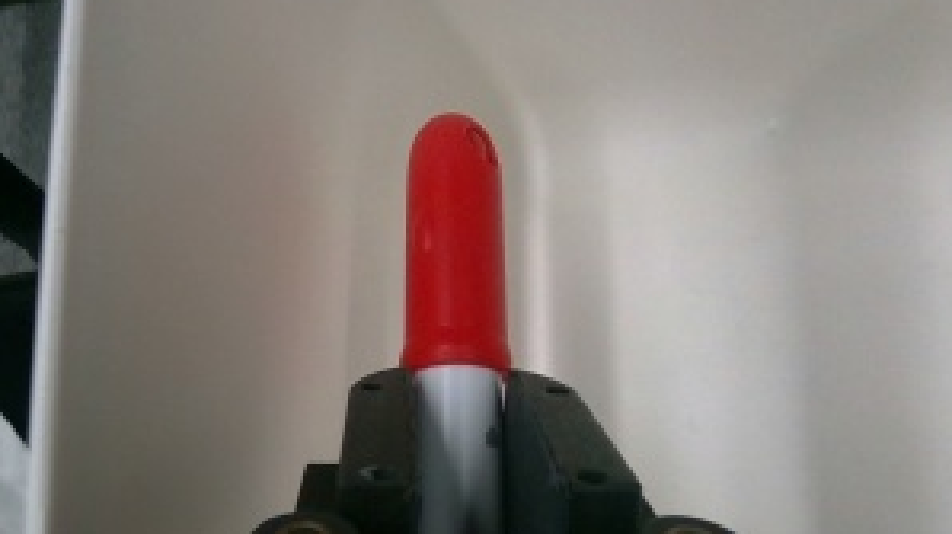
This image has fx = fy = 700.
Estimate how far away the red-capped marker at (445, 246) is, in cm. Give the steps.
Physical size ~ 1.7 cm
Endpoints: (407, 246), (503, 246)
Apparent size = 503 - 407 = 96 px
Depth = focal length * physical size / apparent size = 700 * 1.7 / 96 = 12.4 cm
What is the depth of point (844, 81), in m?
0.171
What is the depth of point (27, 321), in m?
0.383
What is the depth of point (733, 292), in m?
0.186
